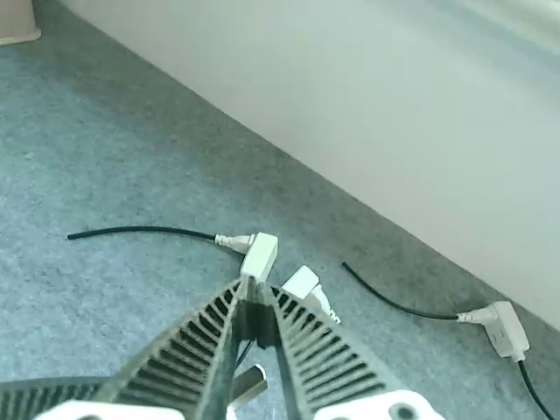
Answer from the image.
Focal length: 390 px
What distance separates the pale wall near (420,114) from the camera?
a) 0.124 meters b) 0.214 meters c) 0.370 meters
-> c) 0.370 meters
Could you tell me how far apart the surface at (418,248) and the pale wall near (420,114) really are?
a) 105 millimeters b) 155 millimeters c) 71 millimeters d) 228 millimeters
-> b) 155 millimeters
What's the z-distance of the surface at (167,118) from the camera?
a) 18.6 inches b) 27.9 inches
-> a) 18.6 inches
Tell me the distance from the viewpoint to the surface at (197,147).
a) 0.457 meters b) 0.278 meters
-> a) 0.457 meters
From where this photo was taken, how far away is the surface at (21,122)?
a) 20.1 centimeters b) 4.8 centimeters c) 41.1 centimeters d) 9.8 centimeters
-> c) 41.1 centimeters
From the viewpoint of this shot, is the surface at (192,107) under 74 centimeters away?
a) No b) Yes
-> b) Yes
